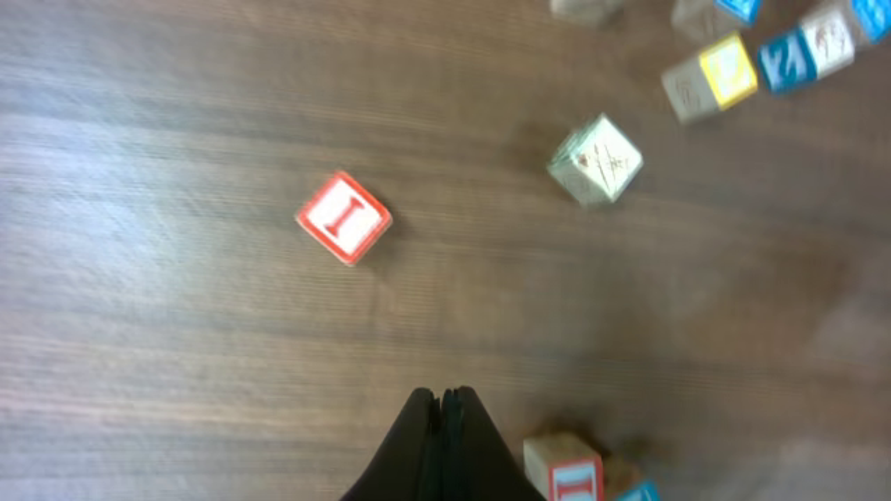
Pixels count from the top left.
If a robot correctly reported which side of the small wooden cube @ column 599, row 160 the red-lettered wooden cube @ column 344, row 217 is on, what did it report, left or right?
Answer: left
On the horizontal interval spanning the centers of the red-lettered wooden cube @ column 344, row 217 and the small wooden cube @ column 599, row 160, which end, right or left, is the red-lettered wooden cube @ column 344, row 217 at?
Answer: left
